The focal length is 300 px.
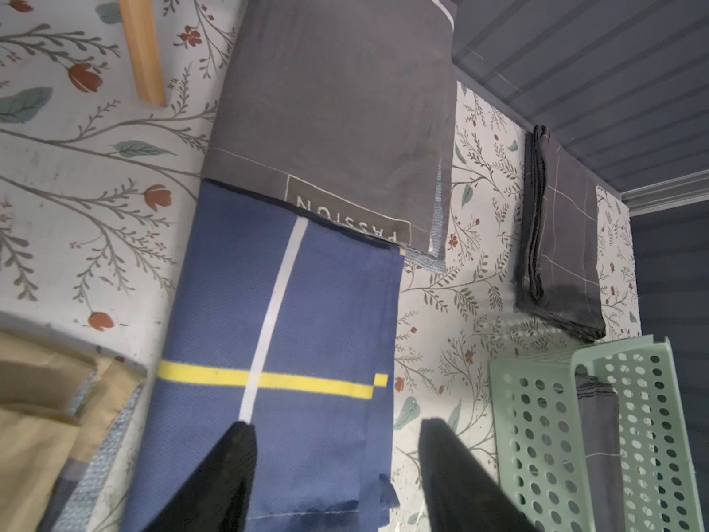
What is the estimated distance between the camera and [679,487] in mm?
382

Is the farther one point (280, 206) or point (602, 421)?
point (602, 421)

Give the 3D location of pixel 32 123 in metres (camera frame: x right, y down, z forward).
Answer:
(-0.175, -0.072, 0.148)

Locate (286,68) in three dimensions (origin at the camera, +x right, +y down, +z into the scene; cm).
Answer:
(-5.0, -13.5, 21.3)

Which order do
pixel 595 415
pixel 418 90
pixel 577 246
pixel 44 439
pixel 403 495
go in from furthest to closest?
1. pixel 577 246
2. pixel 595 415
3. pixel 418 90
4. pixel 403 495
5. pixel 44 439

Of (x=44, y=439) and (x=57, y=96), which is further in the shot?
(x=57, y=96)

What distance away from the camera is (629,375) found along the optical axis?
0.421m

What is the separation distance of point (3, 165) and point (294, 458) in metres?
0.224

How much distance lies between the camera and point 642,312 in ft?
2.075

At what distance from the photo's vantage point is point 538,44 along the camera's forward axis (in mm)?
375

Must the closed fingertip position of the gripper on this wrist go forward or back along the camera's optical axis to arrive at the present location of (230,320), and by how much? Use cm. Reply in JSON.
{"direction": "forward", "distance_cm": 8.0}

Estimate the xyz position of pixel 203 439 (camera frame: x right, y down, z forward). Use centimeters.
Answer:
(-8.5, 9.1, 16.1)

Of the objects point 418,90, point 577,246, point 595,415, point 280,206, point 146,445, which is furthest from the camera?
point 577,246

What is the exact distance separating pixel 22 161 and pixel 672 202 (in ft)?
3.023

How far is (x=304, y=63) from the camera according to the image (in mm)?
221

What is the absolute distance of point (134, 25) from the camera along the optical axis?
142 mm

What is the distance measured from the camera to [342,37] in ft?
0.795

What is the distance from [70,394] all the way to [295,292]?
12.5 centimetres

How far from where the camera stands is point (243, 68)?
19.7cm

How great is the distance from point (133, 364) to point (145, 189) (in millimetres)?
98

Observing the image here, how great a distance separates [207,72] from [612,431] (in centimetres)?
58.2

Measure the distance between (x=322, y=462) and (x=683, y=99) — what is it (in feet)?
2.043

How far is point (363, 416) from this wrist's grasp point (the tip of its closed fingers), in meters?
0.141

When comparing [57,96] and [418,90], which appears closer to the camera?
[57,96]

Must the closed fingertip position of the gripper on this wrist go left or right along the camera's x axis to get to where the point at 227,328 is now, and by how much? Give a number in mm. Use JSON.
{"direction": "left", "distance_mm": 70}

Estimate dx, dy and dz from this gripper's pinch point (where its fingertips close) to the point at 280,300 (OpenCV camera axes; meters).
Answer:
(-0.043, -0.028, 0.100)

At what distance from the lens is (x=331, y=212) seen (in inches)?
8.75
